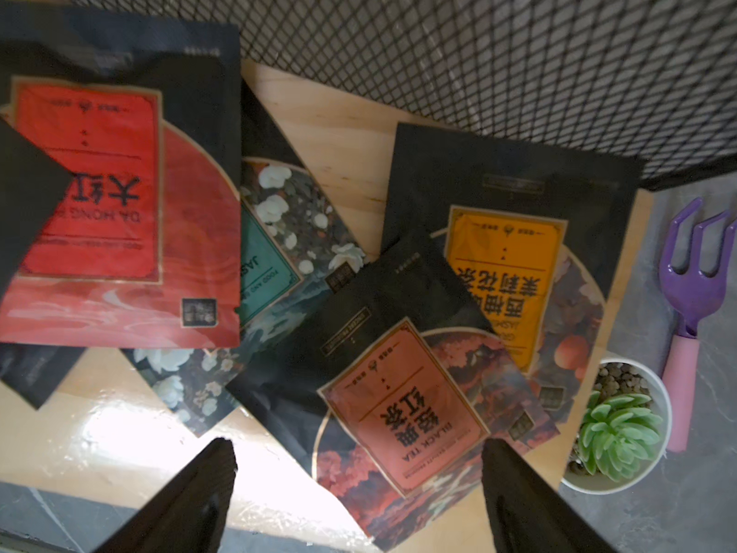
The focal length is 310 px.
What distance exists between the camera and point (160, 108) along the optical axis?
3.33 inches

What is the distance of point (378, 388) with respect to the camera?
106mm

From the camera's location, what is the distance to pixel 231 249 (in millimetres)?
94

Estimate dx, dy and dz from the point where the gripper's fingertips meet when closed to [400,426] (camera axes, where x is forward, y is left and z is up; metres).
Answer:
(0.014, -0.015, 0.002)

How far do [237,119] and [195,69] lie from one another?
16mm

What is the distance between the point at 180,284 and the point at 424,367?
8.2cm

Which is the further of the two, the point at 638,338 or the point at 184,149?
the point at 638,338

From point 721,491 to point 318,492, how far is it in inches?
18.70

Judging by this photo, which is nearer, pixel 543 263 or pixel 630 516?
pixel 543 263

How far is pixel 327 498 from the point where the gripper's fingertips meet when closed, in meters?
0.04

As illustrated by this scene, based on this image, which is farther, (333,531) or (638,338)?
(638,338)

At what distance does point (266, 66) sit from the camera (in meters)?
0.10

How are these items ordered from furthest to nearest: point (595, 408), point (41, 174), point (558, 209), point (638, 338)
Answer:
point (638, 338), point (595, 408), point (558, 209), point (41, 174)

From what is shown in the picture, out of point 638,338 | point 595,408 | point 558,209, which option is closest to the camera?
point 558,209

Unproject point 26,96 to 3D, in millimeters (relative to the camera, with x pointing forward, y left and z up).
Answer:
(79, 92, 45)

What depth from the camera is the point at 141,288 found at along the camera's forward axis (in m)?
0.09

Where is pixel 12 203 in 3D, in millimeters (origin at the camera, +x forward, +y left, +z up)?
(80, 97, 19)

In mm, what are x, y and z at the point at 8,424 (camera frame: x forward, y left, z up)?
(99, 122, -46)

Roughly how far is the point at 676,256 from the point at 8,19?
17.58 inches

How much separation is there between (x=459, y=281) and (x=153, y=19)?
4.49 inches

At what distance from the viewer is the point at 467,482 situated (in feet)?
0.40

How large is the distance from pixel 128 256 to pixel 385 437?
98mm

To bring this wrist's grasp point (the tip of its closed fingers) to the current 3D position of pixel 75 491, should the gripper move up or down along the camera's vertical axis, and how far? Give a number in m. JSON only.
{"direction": "down", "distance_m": 0.020}

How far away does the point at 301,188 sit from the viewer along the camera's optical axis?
0.334ft

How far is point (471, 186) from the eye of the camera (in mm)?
105

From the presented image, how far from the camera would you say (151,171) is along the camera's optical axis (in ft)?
0.28

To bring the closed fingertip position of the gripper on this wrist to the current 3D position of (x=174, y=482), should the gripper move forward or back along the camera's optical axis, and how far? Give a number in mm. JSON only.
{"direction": "back", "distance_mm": 22}
